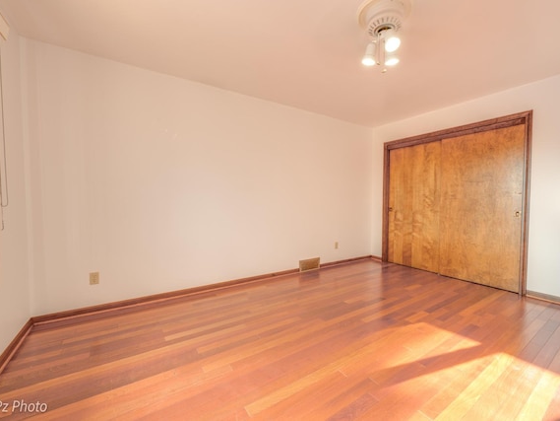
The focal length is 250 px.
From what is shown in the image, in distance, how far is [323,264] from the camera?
397 centimetres

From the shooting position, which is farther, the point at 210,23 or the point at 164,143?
the point at 164,143

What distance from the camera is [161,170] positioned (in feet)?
8.99

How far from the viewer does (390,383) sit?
1.44m

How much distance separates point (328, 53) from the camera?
2.22 metres

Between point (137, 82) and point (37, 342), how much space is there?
94.5 inches

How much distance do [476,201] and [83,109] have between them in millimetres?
4554

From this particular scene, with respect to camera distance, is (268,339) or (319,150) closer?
(268,339)

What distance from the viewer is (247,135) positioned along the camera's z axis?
127 inches

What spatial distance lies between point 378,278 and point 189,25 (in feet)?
11.3

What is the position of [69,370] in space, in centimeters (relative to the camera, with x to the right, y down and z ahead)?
(-133, 101, 166)

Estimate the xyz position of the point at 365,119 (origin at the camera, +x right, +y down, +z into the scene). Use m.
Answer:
(1.45, -1.52, 4.09)

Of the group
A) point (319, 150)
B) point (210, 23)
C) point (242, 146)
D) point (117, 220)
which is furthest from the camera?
point (319, 150)

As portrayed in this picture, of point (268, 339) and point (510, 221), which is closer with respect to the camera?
point (268, 339)

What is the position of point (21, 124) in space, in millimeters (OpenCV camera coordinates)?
(-2093, -696, 2148)

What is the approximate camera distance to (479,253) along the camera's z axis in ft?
10.3

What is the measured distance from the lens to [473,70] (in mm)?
2438

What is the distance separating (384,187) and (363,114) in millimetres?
1319

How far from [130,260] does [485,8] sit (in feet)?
11.8

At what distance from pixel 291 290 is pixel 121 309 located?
69.2 inches

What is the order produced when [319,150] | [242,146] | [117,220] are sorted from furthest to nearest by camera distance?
[319,150]
[242,146]
[117,220]

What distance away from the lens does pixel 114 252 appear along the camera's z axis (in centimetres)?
253

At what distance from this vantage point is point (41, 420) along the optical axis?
128 cm
